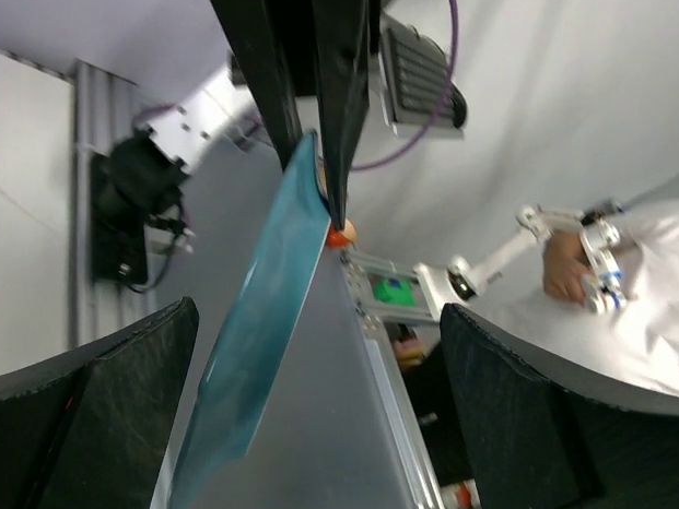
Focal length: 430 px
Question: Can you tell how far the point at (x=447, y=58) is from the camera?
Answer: 92 centimetres

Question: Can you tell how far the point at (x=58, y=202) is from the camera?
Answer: 52 centimetres

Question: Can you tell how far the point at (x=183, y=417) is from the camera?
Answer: 50 centimetres

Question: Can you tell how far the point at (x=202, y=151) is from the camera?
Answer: 49 centimetres

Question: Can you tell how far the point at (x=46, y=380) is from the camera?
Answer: 8 centimetres

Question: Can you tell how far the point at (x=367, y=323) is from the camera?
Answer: 86 centimetres

